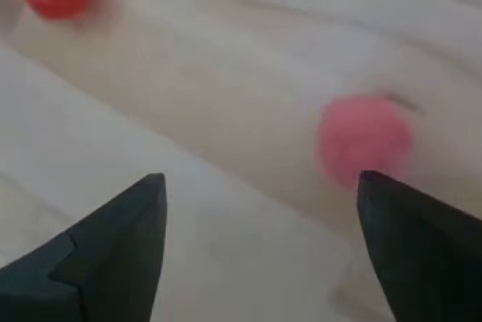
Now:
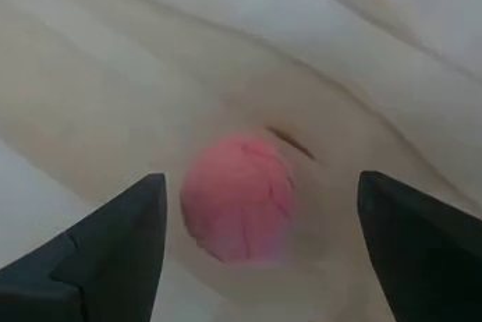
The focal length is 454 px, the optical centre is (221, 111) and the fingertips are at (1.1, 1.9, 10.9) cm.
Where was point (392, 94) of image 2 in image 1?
[475, 49]
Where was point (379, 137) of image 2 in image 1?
[470, 85]
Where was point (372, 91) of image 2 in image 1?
[458, 49]
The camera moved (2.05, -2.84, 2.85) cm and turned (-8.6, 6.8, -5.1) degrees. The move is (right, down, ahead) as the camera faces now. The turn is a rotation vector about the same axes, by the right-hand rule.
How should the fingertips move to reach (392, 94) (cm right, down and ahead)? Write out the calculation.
In image 1: (475, 49)
Lens distortion: small
Without the rotation = (475, 49) rotated by (8.6, -6.8, 5.1) degrees = (421, 4)
Parallax in y = 4 - 94 = -90 px
Pixels from centre = 4 - 111 = -107 px
Depth = (focal length × move down - pixels from centre × move ahead) / parallax = (454 × (-2.84) - (-107) × 2.85) / (-90) = (-1289.36 - (-304.95)) / (-90) = -984.41 / (-90) = 10.9 cm
Right of the camera = (x - centre x) × depth / focal length = (392 - 221) × 10.9 / 454 = 4.1 cm
Down from the camera = (y - centre y) × depth / focal length = (94 - 111) × 10.9 / 454 = -0.4 cm
Offset = (right, down, depth) - fingertips = (4.1, -0.4, 10.9) - (1.1, 1.9, 10.9) = (3.0, -2.3, 0.0) cm
Is that point where the fingertips would close? no
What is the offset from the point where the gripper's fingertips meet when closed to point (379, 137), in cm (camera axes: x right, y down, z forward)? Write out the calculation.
In image 1: (470, 85)
Lens distortion: small
Without the rotation = (470, 85) rotated by (8.6, -6.8, 5.1) degrees = (411, 38)
Parallax in y = 38 - 137 = -99 px
Pixels from centre = 38 - 111 = -73 px
Depth = (focal length × move down - pixels from centre × move ahead) / parallax = (454 × (-2.84) - (-73) × 2.85) / (-99) = (-1289.36 - (-208.05)) / (-99) = -1081.31 / (-99) = 10.9 cm
Right of the camera = (x - centre x) × depth / focal length = (379 - 221) × 10.9 / 454 = 3.8 cm
Down from the camera = (y - centre y) × depth / focal length = (137 - 111) × 10.9 / 454 = 0.6 cm
Offset = (right, down, depth) - fingertips = (3.8, 0.6, 10.9) - (1.1, 1.9, 10.9) = (2.7, -1.3, 0.0) cm
Is that point where the fingertips would close? maybe
